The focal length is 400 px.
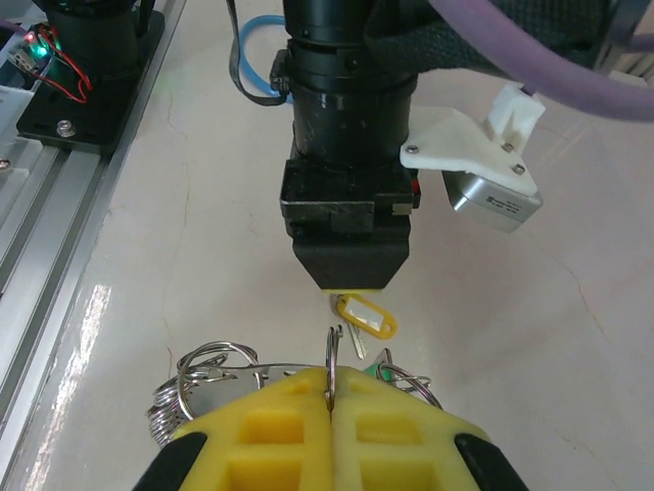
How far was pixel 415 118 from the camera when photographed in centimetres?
20.0

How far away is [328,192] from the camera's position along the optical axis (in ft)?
0.58

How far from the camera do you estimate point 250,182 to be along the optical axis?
34.0 centimetres

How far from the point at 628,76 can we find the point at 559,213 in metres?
0.42

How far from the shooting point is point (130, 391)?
0.24 m

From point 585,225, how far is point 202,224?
0.39 m

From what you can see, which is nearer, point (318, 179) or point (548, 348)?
point (318, 179)

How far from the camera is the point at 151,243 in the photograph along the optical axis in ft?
0.95

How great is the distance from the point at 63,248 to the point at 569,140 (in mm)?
553

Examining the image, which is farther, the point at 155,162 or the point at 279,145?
the point at 279,145

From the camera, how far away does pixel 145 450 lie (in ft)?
0.73

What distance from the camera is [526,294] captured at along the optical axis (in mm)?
351

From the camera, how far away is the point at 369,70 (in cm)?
15.0

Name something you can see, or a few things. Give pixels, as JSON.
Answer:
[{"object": "thin keyring", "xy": [330, 346]}]

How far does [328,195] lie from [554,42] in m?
0.10

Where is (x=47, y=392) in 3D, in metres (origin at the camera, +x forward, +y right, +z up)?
(0.226, -0.158, -0.084)

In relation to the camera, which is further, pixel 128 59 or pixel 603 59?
pixel 128 59

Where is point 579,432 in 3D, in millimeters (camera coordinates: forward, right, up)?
(295, 189, -138)
